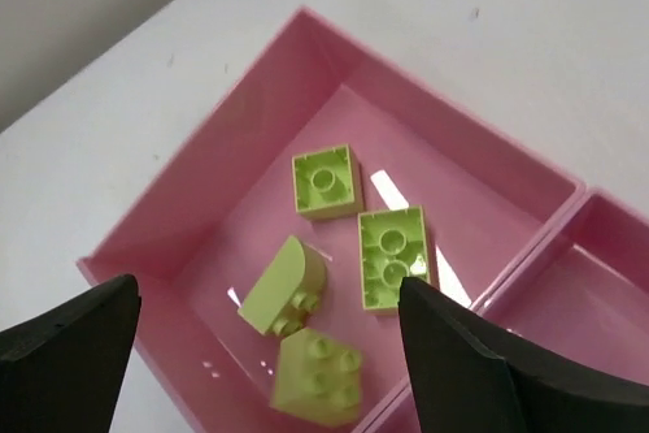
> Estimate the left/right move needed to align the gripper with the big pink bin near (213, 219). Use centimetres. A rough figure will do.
left 4 cm
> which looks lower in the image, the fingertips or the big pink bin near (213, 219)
the fingertips
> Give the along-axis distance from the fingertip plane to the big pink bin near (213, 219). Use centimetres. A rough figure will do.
~11 cm
